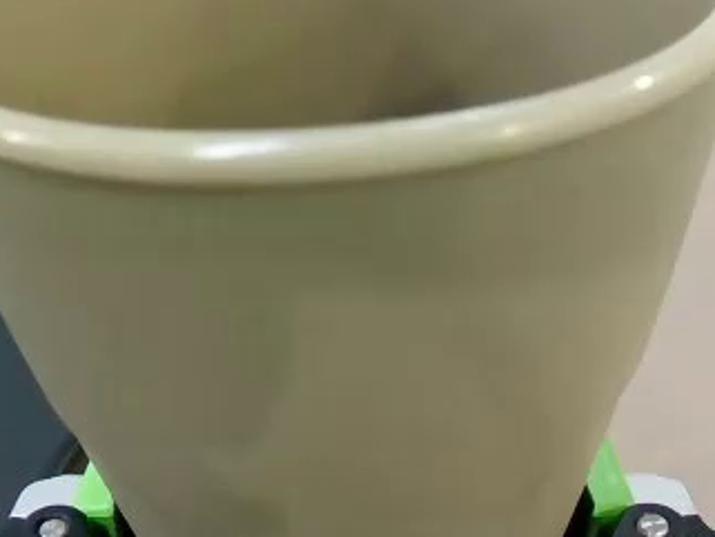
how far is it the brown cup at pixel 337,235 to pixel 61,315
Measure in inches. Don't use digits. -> One inch.
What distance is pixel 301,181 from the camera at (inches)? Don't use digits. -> Two inches.
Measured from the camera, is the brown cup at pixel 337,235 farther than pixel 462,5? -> No.
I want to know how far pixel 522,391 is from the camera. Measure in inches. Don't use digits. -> Three inches.
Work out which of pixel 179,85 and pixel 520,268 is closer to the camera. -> Pixel 520,268.
